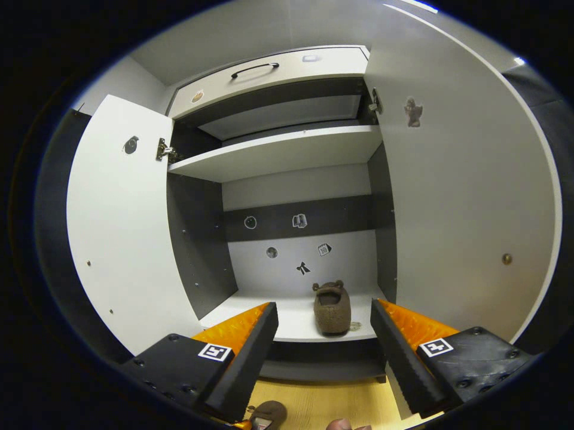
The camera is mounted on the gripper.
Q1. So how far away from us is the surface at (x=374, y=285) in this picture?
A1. 55.0 cm

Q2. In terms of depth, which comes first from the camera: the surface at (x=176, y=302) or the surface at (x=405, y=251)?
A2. the surface at (x=405, y=251)

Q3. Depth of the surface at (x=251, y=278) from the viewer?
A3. 66.4 cm

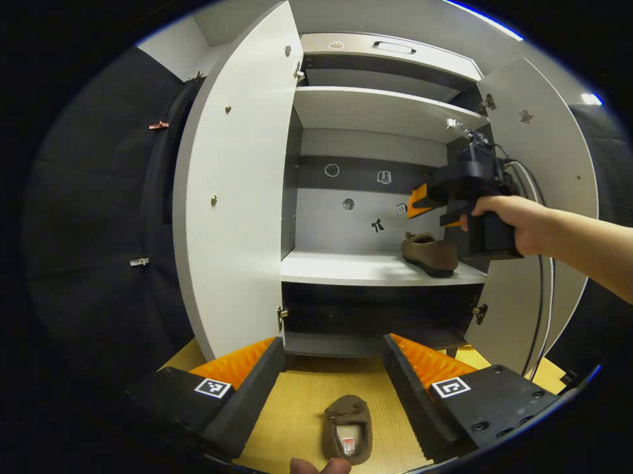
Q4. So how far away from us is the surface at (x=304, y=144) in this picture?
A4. 61.2 cm

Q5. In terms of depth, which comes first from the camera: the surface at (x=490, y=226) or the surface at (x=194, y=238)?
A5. the surface at (x=194, y=238)

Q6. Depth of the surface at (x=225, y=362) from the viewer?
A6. 9.7 cm

